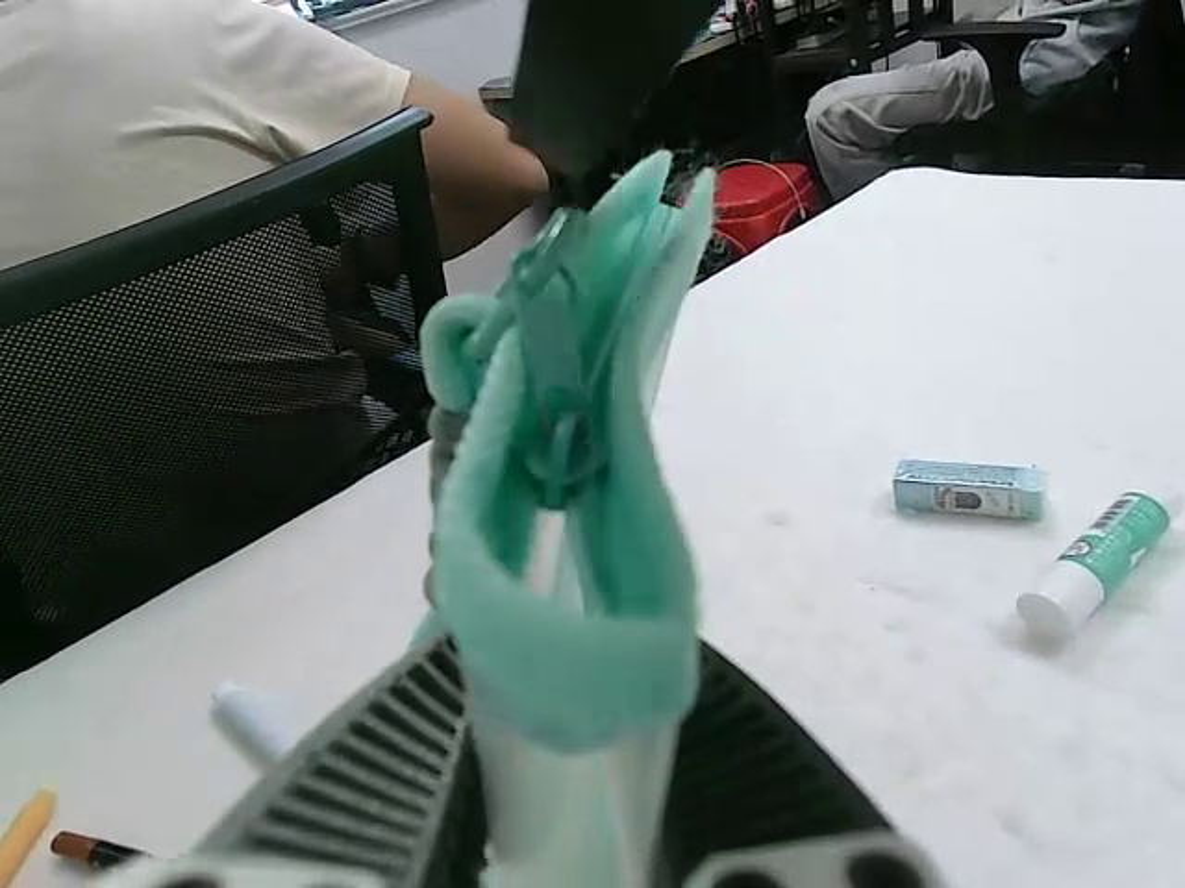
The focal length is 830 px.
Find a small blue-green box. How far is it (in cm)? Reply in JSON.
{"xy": [967, 485], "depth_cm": 33.6}
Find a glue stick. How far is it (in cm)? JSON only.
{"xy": [1095, 567], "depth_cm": 29.1}
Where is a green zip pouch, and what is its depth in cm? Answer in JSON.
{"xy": [574, 555], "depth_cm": 10.7}
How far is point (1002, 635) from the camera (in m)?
0.29
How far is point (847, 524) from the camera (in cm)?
35.4
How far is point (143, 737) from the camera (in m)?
0.38
